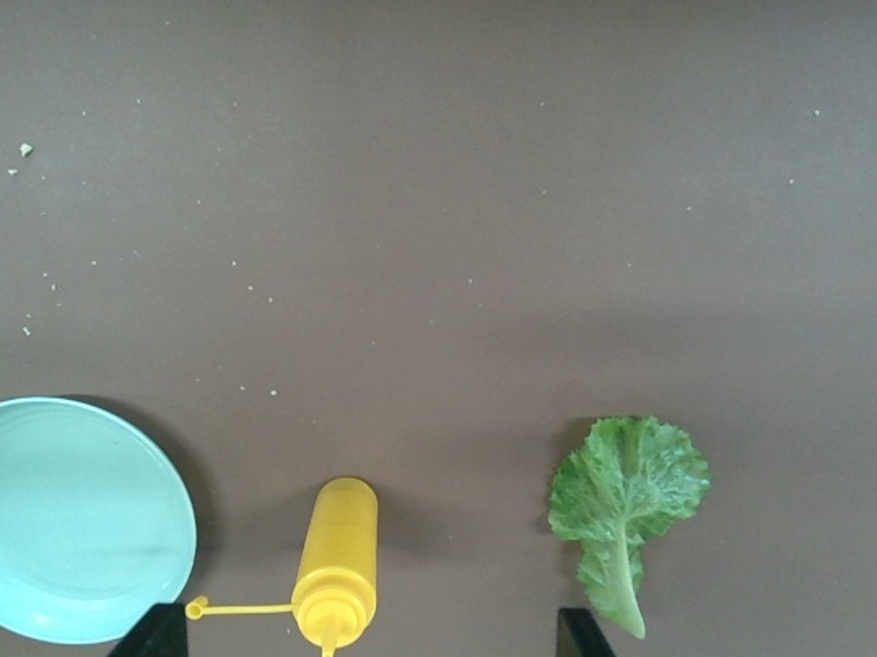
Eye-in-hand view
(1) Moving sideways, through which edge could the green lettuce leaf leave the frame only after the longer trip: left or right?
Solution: left
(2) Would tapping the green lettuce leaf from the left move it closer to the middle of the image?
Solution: no
